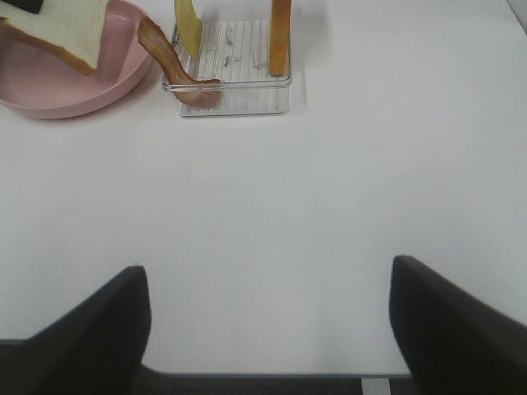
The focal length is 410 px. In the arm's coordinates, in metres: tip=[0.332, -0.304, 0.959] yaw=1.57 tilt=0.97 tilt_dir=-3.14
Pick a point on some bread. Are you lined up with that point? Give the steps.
Bread: at (67, 28)
Going straight down, the gripper lands at: (260, 394)
Gap right in the picture ≈ -0.195 m
Gap up in the picture ≈ 0.332 m
Picture right, in the arm's axes = (cos(yaw), sin(yaw)) = (cos(1.57), sin(1.57)) = (0.001, 1.000)
Picture up, in the arm's axes = (-sin(yaw), cos(yaw)) = (-1.000, 0.001)
Move = gap right * picture right + gap up * picture up = -0.195 * (0.001, 1.000) + 0.332 * (-1.000, 0.001) = (-0.332, -0.195) m
Target = tip + move = (0.332, -0.304) + (-0.332, -0.195) = (0.000, -0.499) m
Length of the move = sqrt((-0.332)^2 + (-0.195)^2) = 0.385 m
Lined up (within 0.02 m)? 0.385 >= 0.02, so no
